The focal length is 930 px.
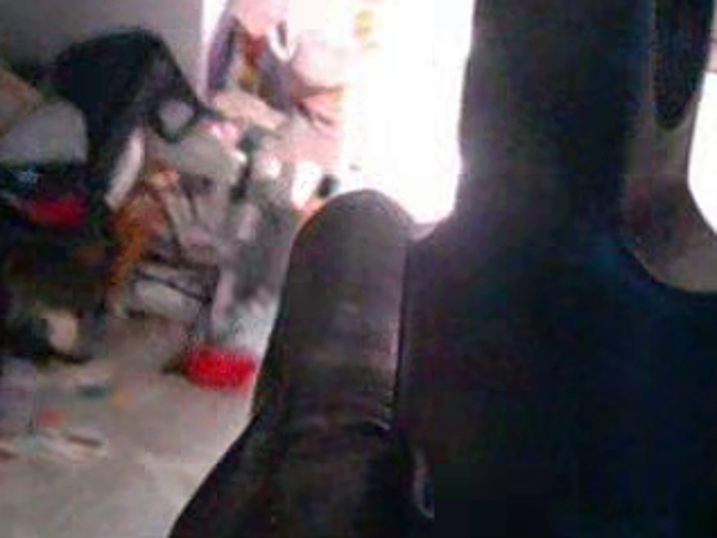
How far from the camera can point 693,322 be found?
0.178 ft

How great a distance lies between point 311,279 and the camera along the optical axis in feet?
0.273

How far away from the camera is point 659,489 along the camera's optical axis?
56 mm

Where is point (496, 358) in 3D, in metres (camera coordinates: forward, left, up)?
(0.057, -0.009, -0.006)

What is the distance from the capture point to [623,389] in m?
0.055

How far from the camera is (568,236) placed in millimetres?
55

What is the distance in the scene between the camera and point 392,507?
0.201ft

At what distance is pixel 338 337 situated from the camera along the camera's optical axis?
0.242 feet

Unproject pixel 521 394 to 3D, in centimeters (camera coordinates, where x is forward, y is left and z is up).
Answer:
(5.6, -1.0, -0.8)

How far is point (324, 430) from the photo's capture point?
0.067 metres

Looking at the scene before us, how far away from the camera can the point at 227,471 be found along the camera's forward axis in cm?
8.9

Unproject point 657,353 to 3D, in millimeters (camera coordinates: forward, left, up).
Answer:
(54, -18, -5)
